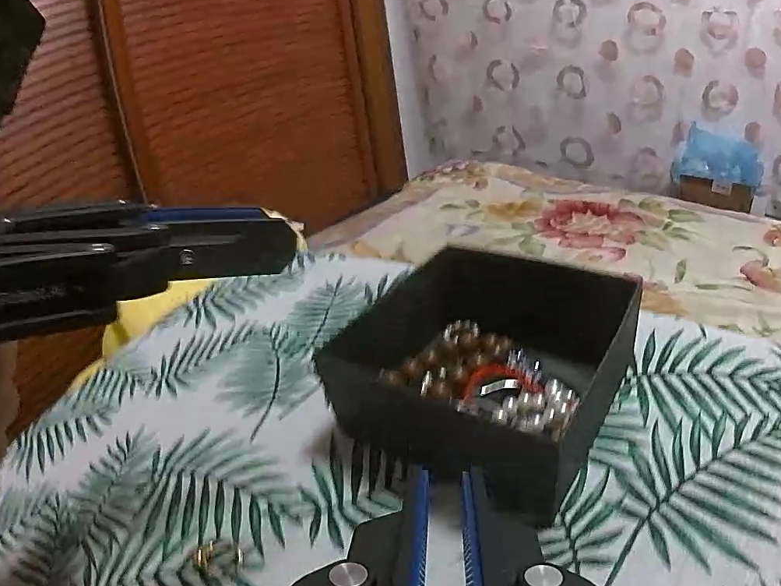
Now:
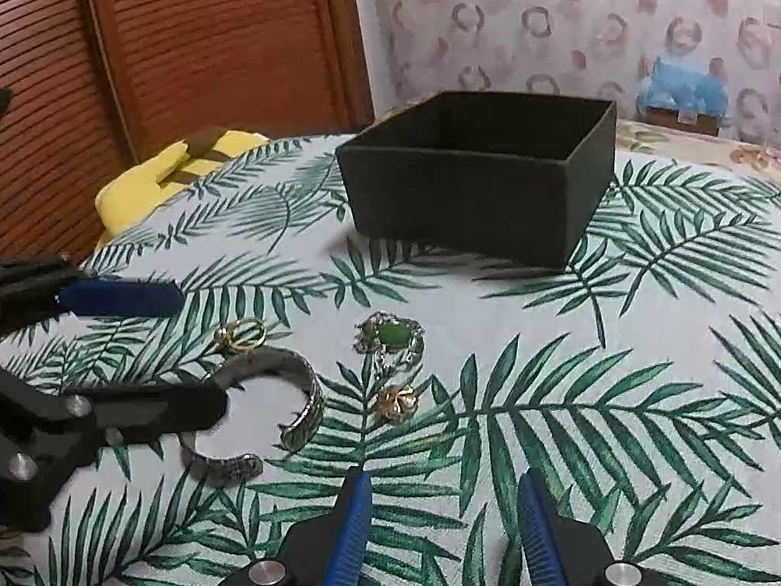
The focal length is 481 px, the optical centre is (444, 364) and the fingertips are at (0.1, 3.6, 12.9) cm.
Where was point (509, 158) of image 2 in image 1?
[498, 425]
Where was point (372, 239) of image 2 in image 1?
[356, 444]
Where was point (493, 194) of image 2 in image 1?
[479, 449]
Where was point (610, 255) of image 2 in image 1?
[608, 497]
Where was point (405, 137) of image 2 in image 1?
[399, 316]
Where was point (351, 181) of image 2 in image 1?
[331, 392]
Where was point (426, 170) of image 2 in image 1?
[407, 412]
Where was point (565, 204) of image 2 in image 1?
[557, 471]
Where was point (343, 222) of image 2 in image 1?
[329, 412]
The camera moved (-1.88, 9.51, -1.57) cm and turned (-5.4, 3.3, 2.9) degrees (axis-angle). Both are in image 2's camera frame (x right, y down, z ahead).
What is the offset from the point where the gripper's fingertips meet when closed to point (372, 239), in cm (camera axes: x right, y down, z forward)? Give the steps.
In image 1: (356, 444)
Lens distortion: small
With the camera's turn undone = (356, 444) rotated by (5.4, -3.3, -2.9) degrees = (331, 404)
Parallax in y = 404 - 239 = 165 px
Pixels from centre = 404 - 364 = 40 px
Depth = (focal length * move down - pixels from centre * move ahead) / parallax = (481 * 9.51 - 40 * (-1.57)) / 165 = (4574.31 - (-62.8)) / 165 = 4637.11 / 165 = 28.1 cm
Right of the camera ≈ -4.4 cm
Down from the camera ≈ -7.5 cm
Offset = (right, down, depth) - fingertips = (-4.4, -7.5, 28.1) - (0.1, 3.6, 12.9) = (-4.5, -11.1, 15.2) cm
Would the fingertips close on that exact spot? no
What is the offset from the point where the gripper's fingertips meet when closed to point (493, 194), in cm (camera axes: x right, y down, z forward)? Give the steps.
In image 1: (479, 449)
Lens distortion: small
With the camera's turn undone = (479, 449) rotated by (5.4, -3.3, -2.9) degrees = (454, 402)
Parallax in y = 402 - 194 = 208 px
Pixels from centre = 402 - 364 = 38 px
Depth = (focal length * move down - pixels from centre * move ahead) / parallax = (481 * 9.51 - 38 * (-1.57)) / 208 = (4574.31 - (-59.66)) / 208 = 4633.97 / 208 = 22.3 cm
Right of the camera ≈ 2.4 cm
Down from the camera ≈ -8.3 cm
Offset = (right, down, depth) - fingertips = (2.4, -8.3, 22.3) - (0.1, 3.6, 12.9) = (2.3, -11.9, 9.4) cm
Would the fingertips close on that exact spot? no
